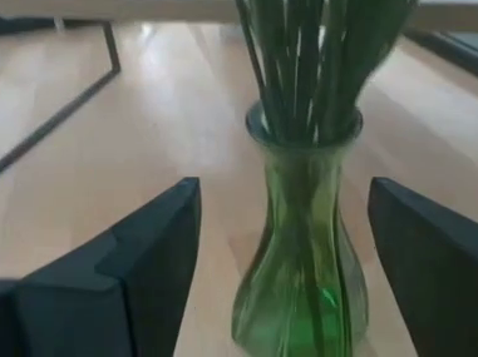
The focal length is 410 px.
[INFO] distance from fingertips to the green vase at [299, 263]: 0.058 metres.
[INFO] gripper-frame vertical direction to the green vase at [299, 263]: Down.
